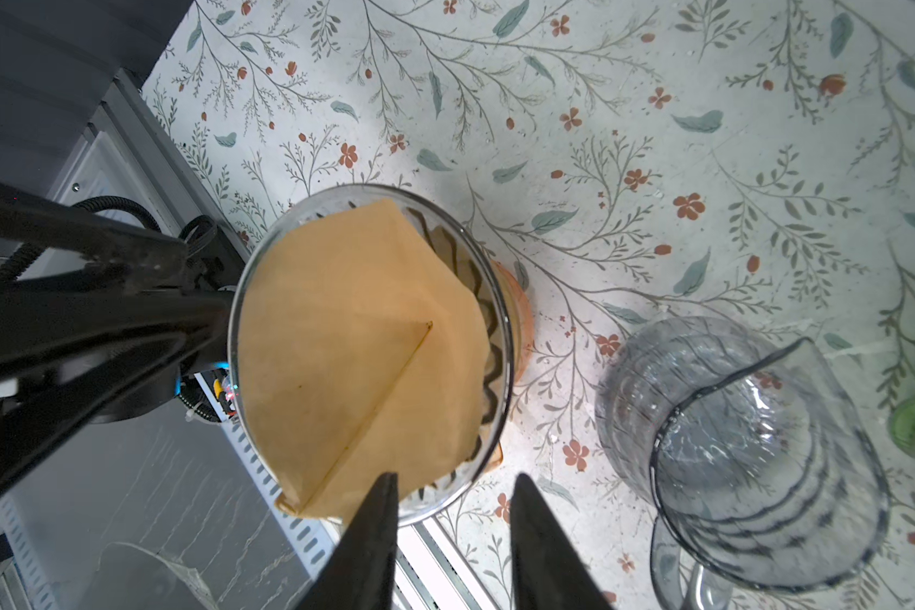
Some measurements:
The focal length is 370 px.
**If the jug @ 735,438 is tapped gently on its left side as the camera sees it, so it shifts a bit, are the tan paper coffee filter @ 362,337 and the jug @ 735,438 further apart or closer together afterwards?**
Further apart

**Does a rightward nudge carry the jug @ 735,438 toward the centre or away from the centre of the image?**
Away from the centre

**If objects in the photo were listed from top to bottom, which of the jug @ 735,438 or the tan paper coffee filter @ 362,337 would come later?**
The jug

